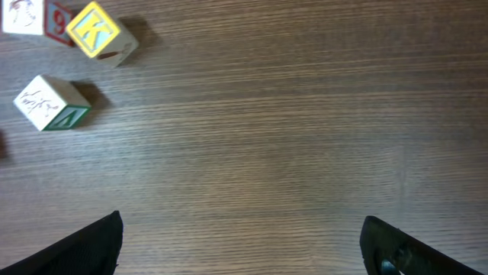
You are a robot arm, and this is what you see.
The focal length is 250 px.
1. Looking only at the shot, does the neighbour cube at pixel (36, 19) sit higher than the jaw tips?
Yes
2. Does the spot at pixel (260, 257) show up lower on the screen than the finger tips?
Yes
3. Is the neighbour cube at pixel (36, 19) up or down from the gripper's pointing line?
Up
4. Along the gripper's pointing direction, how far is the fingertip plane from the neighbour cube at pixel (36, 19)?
0.124 metres
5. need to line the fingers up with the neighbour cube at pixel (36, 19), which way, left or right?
Left
